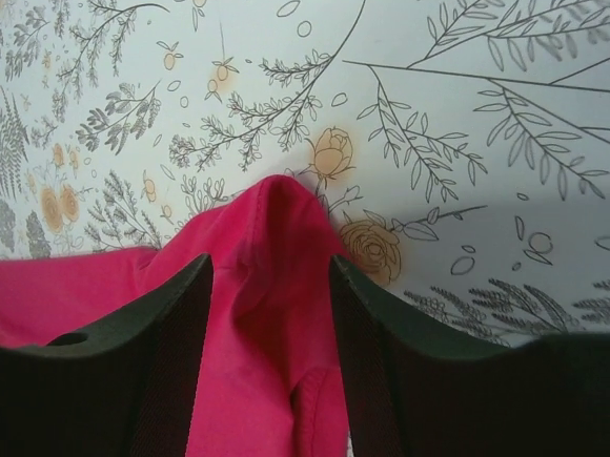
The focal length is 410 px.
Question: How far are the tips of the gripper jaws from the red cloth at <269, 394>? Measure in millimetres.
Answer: around 68 mm

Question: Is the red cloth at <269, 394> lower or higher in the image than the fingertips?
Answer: lower

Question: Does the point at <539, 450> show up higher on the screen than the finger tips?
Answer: no

